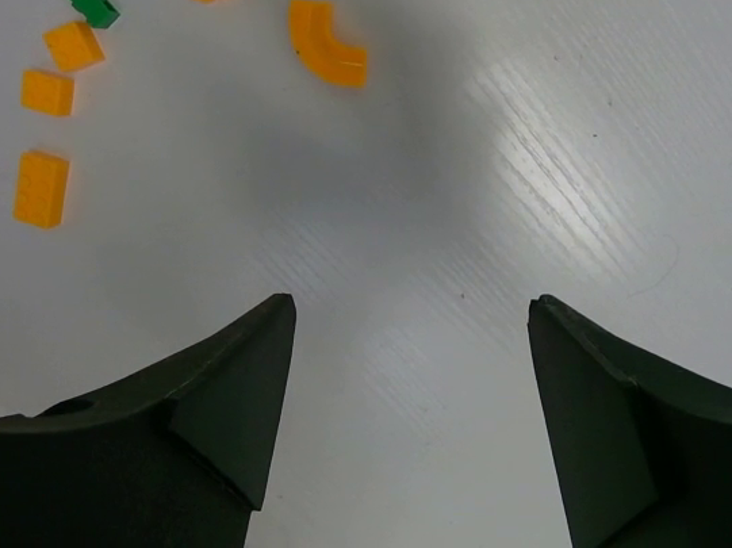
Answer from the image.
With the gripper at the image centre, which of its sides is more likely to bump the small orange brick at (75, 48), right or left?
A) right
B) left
B
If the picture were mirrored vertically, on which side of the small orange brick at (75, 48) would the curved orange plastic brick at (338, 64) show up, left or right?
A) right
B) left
A
